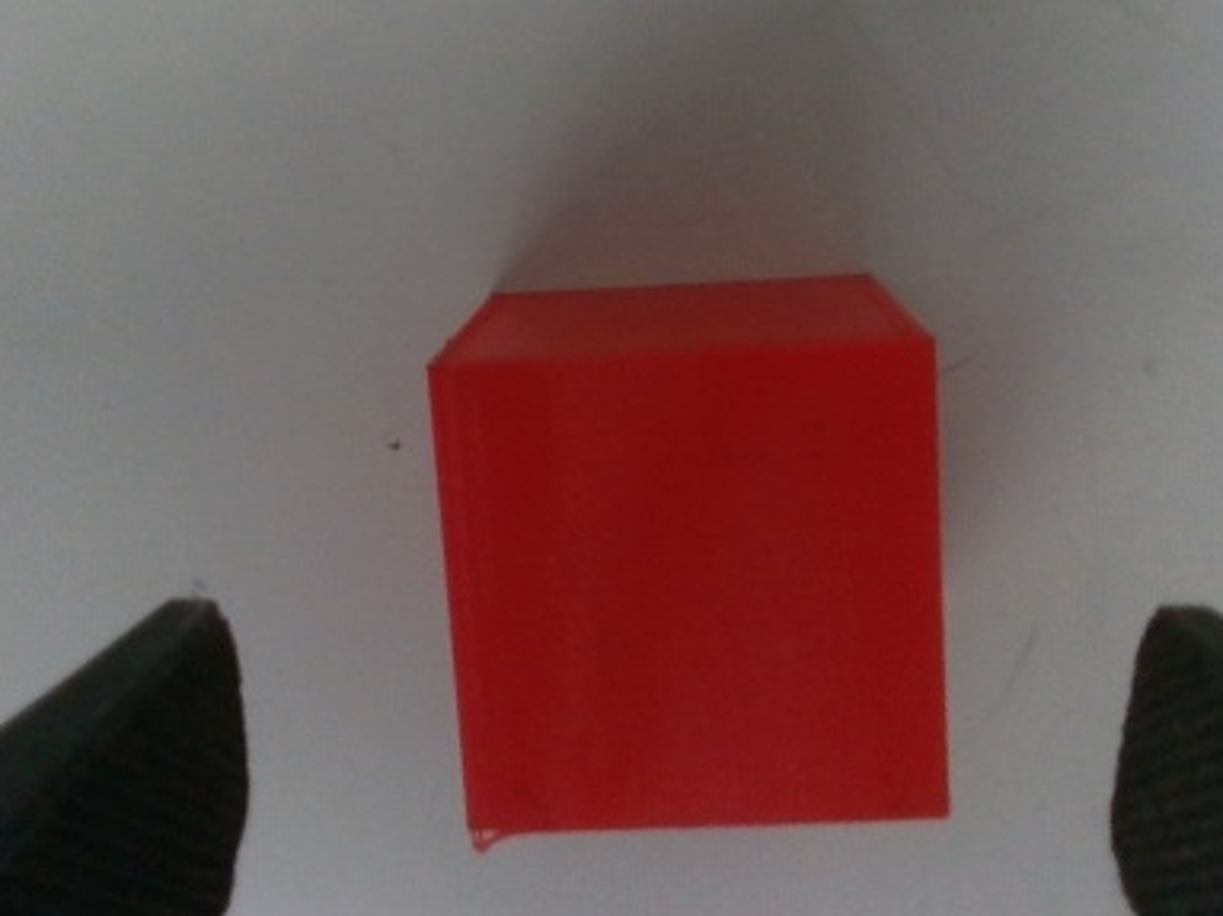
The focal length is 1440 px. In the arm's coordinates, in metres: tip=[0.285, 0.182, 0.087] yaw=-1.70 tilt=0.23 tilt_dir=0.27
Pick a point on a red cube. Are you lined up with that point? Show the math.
Red cube: pixel (684, 426)
Spot straight below the gripper: (686, 630)
Gap right in the picture ≈ -0.001 m
Gap up in the picture ≈ 0.020 m
Picture right, in the arm's axes = (cos(yaw), sin(yaw)) = (cos(-1.70), sin(-1.70)) = (-0.129, -0.992)
Picture up, in the arm's axes = (-sin(yaw), cos(yaw)) = (0.992, -0.129)
Move = gap right * picture right + gap up * picture up = -0.001 * (-0.129, -0.992) + 0.020 * (0.992, -0.129) = (0.020, -0.002) m
Target = tip + move = (0.285, 0.182) + (0.020, -0.002) = (0.305, 0.180) m
Distance to move = sqrt(0.020^2 + (-0.002)^2) = 0.02010 m
Lined up (within 0.02 m)? 0.02010 >= 0.02, so no
